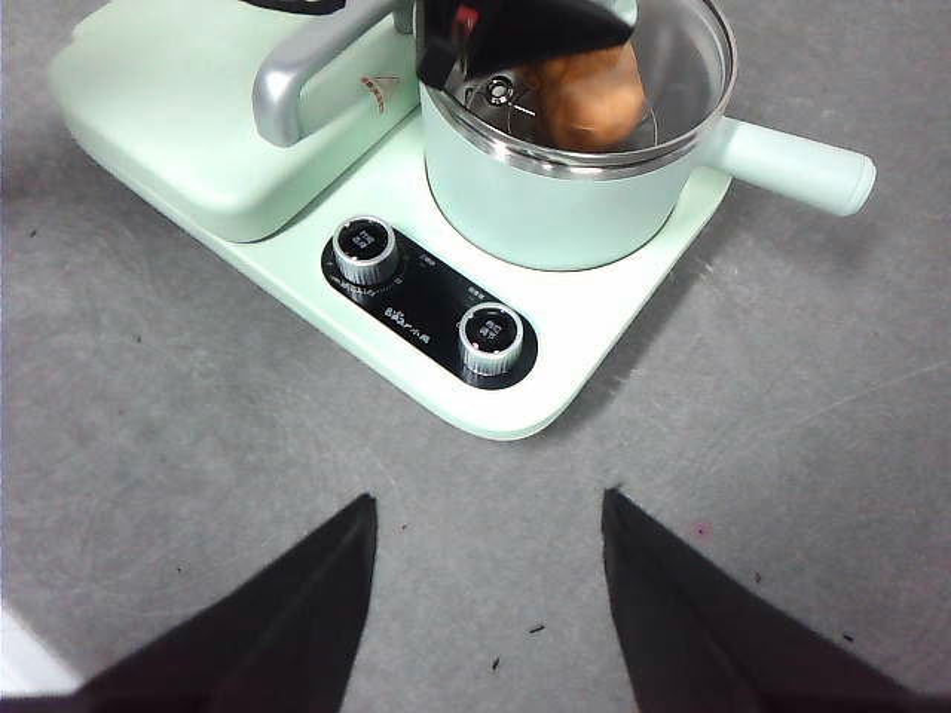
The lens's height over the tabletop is 0.376m.
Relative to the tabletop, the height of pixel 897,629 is 0.000m.
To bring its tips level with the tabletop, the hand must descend 0.252m.
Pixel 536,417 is 0.054m above the tabletop.
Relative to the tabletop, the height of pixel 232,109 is 0.092m.
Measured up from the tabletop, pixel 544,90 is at 0.121m.
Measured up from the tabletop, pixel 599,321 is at 0.054m.
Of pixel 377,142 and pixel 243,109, pixel 243,109 is higher.
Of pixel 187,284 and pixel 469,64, pixel 187,284 is lower.
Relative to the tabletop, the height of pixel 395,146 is 0.057m.
